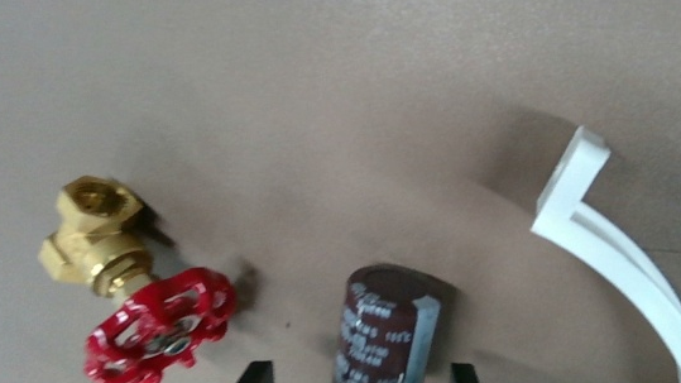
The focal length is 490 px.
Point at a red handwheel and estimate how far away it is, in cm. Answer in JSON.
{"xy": [133, 298], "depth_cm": 14.7}
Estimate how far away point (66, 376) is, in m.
0.23
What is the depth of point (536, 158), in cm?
13.9
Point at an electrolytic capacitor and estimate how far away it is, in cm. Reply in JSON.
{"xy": [385, 348], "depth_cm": 13.8}
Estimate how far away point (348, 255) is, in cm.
16.5
